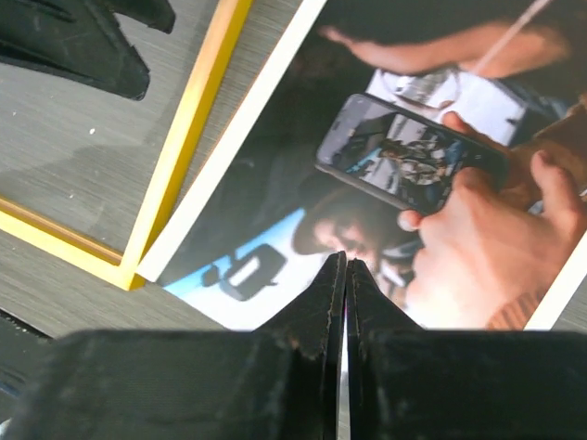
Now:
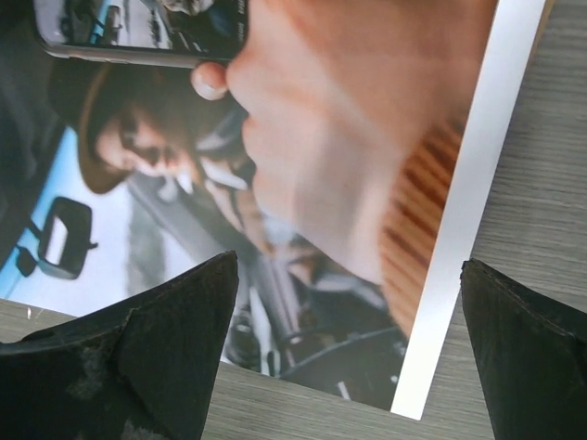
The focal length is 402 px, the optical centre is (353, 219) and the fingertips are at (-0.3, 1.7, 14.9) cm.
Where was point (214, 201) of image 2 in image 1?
[378, 287]
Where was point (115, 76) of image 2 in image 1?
[351, 194]
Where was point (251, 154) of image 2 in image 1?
[416, 269]
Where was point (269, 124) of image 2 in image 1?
[434, 257]
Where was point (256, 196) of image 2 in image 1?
[407, 293]
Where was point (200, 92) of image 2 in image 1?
[400, 224]
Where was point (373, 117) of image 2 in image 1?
[495, 276]
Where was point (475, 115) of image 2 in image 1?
[550, 294]
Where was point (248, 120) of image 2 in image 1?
[422, 249]
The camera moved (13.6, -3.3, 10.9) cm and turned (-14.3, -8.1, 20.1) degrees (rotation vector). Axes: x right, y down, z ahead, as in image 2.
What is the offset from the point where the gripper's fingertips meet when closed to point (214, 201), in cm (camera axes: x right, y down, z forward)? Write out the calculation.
In image 1: (378, 287)
Lens distortion: small
Corrected for the turn = (378, 287) rotated by (14.3, 8.1, -20.1) degrees = (439, 165)
Parallax in x = 439 - 214 = 225 px
Pixels from centre = 439 - 353 = 86 px
Depth = (focal length × move right - pixels from centre × move ahead) / parallax = (402 × 13.6 - 86 × 10.9) / 225 = (5467.2 - 937.4) / 225 = 4529.8 / 225 = 20.1 cm
Right of the camera = (x - centre x) × depth / focal length = (214 - 353) × 20.1 / 402 = -7.0 cm
Down from the camera = (y - centre y) × depth / focal length = (201 - 219) × 20.1 / 402 = -0.9 cm
From the fingertips = (right, down, depth) - fingertips = (-7.0, -0.9, 20.1) - (-0.3, 1.7, 14.9) = (-6.7, -2.6, 5.2) cm
Between the fingers? no
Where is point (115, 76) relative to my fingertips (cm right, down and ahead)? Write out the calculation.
In image 1: (351, 194)
Lens distortion: small
Corrected for the turn = (351, 194) rotated by (14.3, 8.1, -20.1) degrees = (381, 83)
Parallax in x = 381 - 115 = 266 px
Pixels from centre = 381 - 353 = 28 px
Depth = (focal length × move right - pixels from centre × move ahead) / parallax = (402 × 13.6 - 28 × 10.9) / 266 = (5467.2 - 305.2) / 266 = 5162 / 266 = 19.4 cm
Right of the camera ≈ -11.6 cm
Down from the camera ≈ -7.0 cm
From the fingertips = (right, down, depth) - fingertips = (-11.6, -7.0, 19.4) - (-0.3, 1.7, 14.9) = (-11.3, -8.7, 4.5) cm
Between the fingers? no
